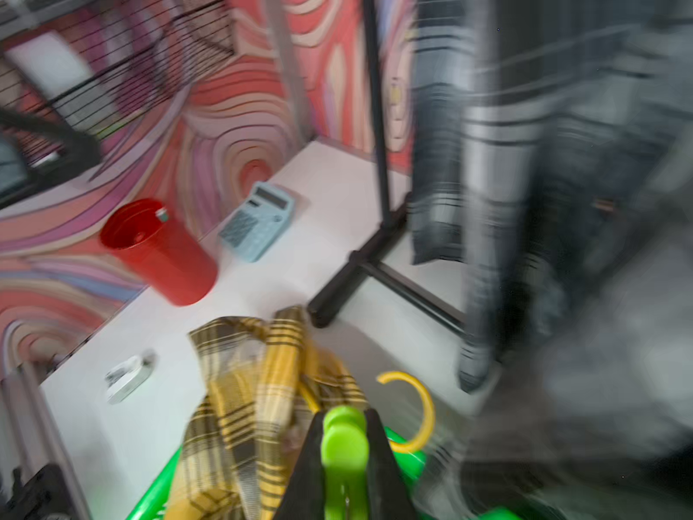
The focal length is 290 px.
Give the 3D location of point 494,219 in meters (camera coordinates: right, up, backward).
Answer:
(0.091, 0.023, -0.177)

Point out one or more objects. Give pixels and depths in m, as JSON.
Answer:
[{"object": "green pin", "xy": [344, 443], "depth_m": 0.071}, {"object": "cup", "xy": [159, 252], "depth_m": 0.441}]

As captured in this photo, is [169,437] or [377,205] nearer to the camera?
[169,437]

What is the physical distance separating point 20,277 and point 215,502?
490mm

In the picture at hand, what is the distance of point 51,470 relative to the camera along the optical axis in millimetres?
406

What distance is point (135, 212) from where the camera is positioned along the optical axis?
1.581 feet

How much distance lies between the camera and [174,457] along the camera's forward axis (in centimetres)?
30.0

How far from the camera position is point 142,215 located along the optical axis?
1.595 ft

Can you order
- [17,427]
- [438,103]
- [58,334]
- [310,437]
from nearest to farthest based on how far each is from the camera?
[310,437] → [438,103] → [17,427] → [58,334]

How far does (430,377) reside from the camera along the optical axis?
396 millimetres

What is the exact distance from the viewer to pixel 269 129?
2.341ft

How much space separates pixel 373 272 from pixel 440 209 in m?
0.138

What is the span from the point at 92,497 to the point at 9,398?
0.853 ft

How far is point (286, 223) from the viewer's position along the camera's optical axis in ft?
1.939

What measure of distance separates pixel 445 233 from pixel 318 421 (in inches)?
16.23

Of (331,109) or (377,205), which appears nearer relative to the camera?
(377,205)

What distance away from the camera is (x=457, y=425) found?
0.361 m

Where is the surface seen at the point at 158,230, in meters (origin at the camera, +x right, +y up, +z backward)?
(-0.272, 0.039, -0.424)
